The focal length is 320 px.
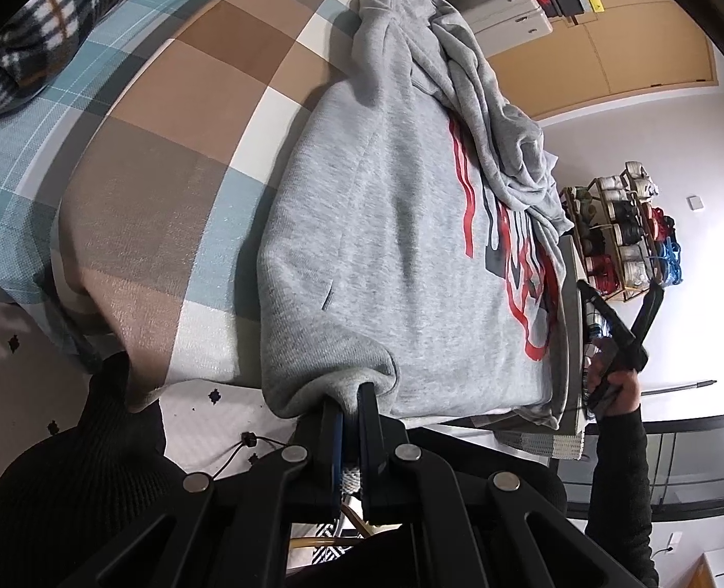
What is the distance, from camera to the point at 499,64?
151.8 centimetres

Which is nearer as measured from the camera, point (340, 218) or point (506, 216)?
point (340, 218)

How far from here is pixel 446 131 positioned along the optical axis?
0.275m

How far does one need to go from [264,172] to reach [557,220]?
49.3 cm

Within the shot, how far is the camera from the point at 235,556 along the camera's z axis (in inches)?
1.72

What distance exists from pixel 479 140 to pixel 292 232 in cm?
25.0

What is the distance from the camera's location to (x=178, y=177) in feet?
0.345

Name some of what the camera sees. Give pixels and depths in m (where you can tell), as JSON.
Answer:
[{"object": "dark plaid pillow", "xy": [41, 39]}, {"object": "shoe rack", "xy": [627, 240]}, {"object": "wooden door", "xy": [647, 39]}, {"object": "checked bed", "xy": [154, 178], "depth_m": 0.098}, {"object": "grey sweatshirt", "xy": [391, 249], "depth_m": 0.182}]

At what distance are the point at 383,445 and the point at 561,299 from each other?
485 millimetres

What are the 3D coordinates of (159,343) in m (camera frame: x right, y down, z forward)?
(-0.071, 0.017, 0.094)

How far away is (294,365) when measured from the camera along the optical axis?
117mm

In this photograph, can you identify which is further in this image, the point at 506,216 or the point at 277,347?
the point at 506,216

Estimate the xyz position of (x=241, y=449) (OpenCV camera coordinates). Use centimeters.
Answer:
(-22.0, 28.4, 50.2)

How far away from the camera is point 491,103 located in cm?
27.3

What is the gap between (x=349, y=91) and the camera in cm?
16.6

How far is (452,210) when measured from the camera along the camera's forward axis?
247 millimetres

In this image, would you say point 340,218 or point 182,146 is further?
point 340,218

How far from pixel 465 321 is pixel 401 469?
0.571ft
